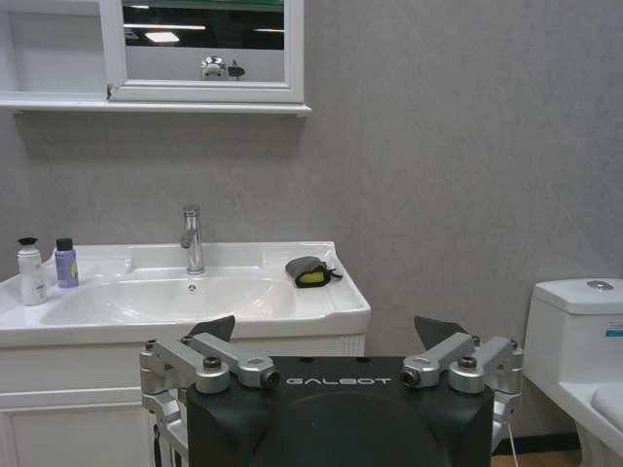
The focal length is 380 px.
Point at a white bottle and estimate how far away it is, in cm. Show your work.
Position in the image: (29, 257)
Edges: (28, 237), (35, 305)
Size in pixels = √((35 - 28)² + (305 - 237)²) = 68 px
Physical size ≈ 14.9 cm
Depth = focal length × physical size / size in pixels = 380 × 14.9 / 68 = 83.3 cm
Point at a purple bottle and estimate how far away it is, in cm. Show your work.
Position in the image: (65, 253)
Edges: (63, 239), (69, 287)
Size in pixels = √((69 - 63)² + (287 - 239)²) = 48 px
Physical size ≈ 12.0 cm
Depth = focal length × physical size / size in pixels = 380 × 12.0 / 48 = 95.0 cm
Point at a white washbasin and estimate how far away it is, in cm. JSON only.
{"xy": [137, 289], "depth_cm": 100.8}
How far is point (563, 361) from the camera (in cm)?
112.2
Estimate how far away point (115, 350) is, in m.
0.69
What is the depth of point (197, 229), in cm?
103.1
